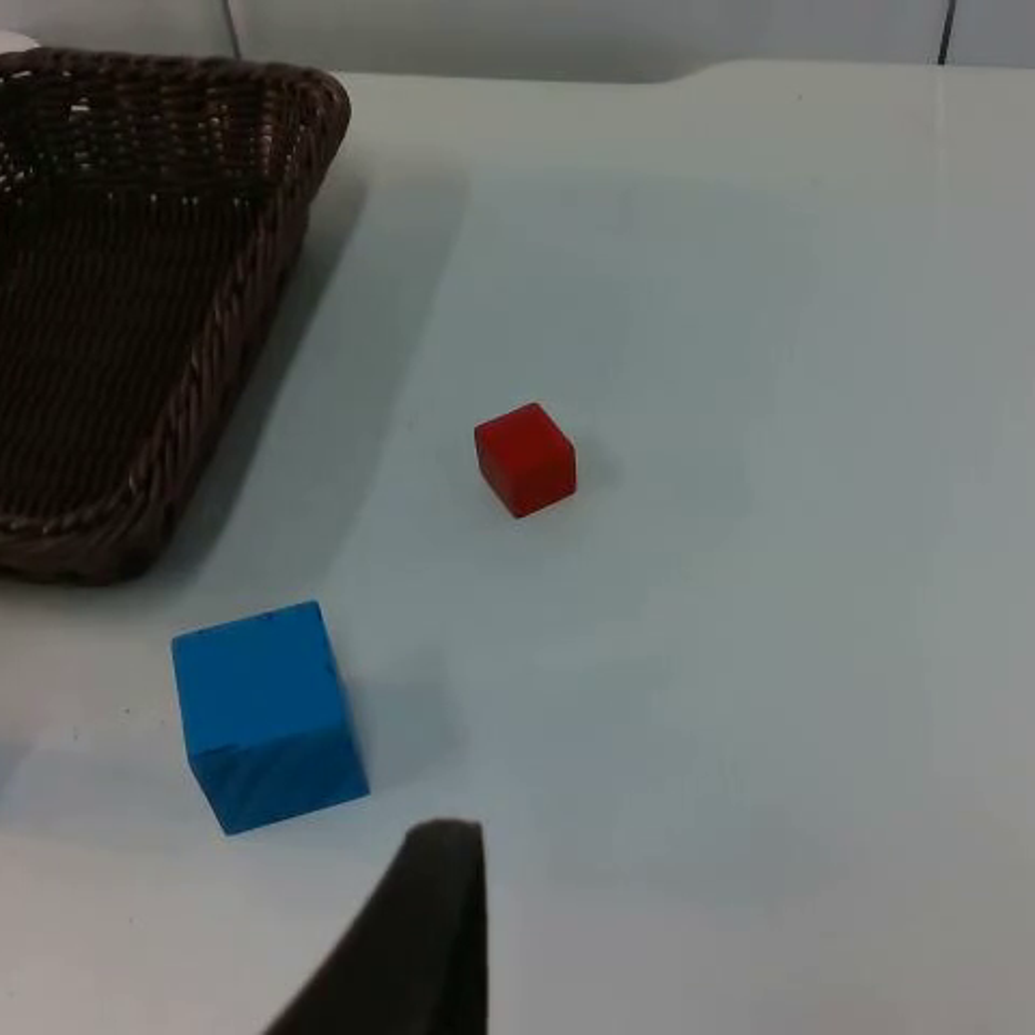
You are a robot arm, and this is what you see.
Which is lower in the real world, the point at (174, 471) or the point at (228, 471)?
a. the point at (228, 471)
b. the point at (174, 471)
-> a
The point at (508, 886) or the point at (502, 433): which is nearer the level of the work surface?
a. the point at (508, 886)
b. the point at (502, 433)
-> a
